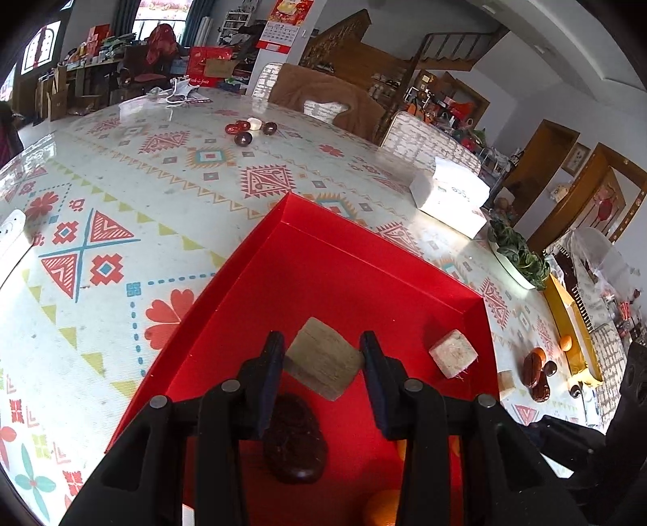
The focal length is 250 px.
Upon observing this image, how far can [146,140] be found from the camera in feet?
0.873

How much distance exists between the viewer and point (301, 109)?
2.390 feet

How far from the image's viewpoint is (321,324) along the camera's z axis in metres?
0.112

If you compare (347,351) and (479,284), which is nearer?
(347,351)

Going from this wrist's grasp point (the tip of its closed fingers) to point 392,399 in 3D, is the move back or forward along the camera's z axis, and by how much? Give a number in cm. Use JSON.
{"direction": "back", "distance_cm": 5.7}

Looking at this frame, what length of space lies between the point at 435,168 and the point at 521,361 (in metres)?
0.339

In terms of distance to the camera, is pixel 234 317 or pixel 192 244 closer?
pixel 234 317

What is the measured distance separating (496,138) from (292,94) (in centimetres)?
481.6

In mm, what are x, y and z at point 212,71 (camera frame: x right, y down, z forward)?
(-1094, -1990, 1677)

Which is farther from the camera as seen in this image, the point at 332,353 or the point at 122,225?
the point at 122,225

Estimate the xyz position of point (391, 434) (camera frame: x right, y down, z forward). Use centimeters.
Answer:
(2.2, 5.1, 6.4)

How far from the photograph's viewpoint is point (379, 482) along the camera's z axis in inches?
4.46

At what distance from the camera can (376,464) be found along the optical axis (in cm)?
12.2

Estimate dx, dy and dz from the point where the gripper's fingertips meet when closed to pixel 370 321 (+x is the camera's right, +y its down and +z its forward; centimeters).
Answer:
(3.9, 0.5, 6.9)

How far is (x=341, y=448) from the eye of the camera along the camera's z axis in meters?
0.124

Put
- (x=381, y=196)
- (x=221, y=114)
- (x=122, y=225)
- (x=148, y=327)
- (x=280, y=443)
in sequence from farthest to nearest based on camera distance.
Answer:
(x=221, y=114), (x=381, y=196), (x=122, y=225), (x=148, y=327), (x=280, y=443)

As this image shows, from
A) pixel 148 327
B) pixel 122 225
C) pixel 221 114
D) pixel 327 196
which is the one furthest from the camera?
pixel 221 114

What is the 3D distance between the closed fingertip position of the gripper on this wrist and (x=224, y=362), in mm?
63

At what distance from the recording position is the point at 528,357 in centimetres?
23.4

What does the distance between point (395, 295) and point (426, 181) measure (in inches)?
10.66

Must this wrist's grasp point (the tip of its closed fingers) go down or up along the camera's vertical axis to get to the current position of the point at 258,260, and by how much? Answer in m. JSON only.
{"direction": "up", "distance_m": 0.045}

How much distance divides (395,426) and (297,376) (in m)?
0.055

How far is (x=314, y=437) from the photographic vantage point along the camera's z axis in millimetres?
106

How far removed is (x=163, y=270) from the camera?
0.529 ft

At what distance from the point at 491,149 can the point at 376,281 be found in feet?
13.862

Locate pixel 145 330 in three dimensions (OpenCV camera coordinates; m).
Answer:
(-0.115, 0.037, 0.128)

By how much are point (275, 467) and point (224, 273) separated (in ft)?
0.378
